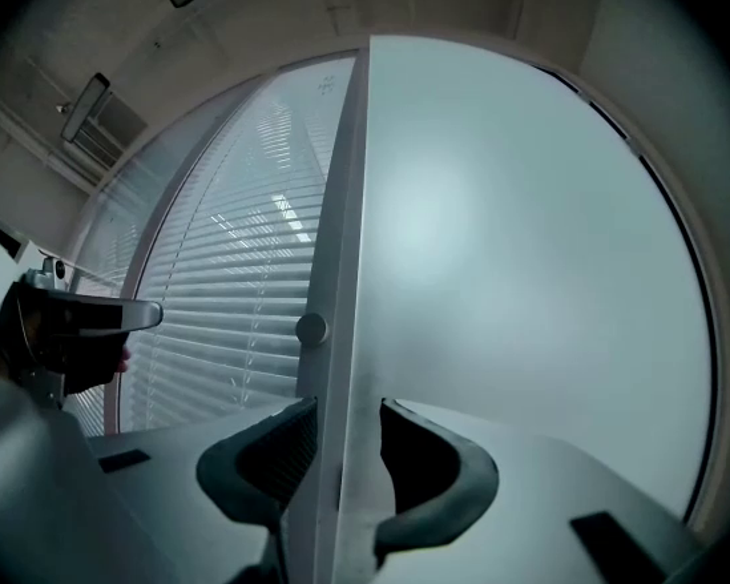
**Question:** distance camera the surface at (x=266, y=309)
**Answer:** approx. 224 millimeters

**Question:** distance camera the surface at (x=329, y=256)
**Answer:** approx. 222 millimeters

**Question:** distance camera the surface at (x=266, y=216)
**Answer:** approx. 275 millimeters

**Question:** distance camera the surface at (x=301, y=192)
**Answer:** approx. 281 millimeters

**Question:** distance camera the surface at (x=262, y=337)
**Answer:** approx. 214 millimeters

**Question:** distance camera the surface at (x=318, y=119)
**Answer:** approx. 351 millimeters

